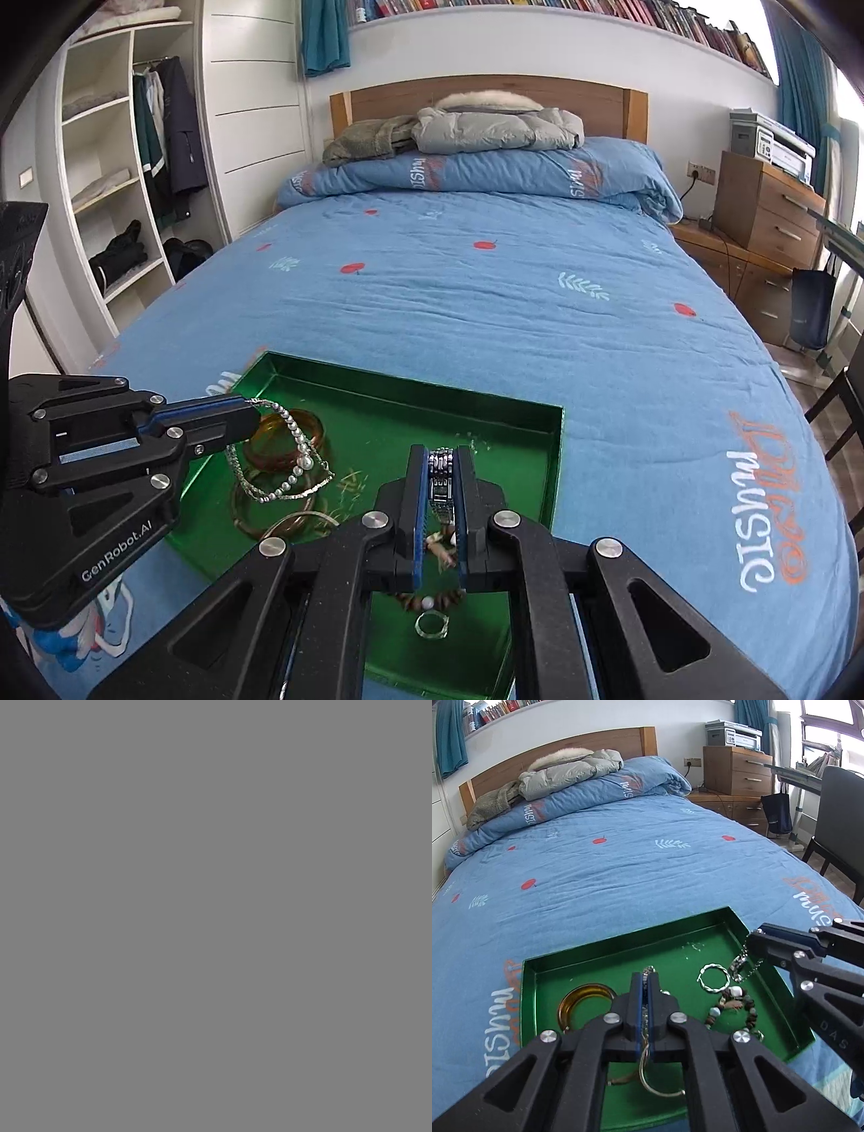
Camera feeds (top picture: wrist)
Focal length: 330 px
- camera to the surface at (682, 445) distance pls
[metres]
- Estimated at 0.242m.
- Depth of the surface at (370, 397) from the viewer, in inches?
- 12.1in, roughly.
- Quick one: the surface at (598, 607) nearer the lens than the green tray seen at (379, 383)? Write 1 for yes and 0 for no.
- 1
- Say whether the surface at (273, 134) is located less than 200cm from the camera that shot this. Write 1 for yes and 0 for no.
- 1
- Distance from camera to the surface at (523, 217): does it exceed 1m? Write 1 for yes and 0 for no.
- 0
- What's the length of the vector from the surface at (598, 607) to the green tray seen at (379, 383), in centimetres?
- 26.1cm
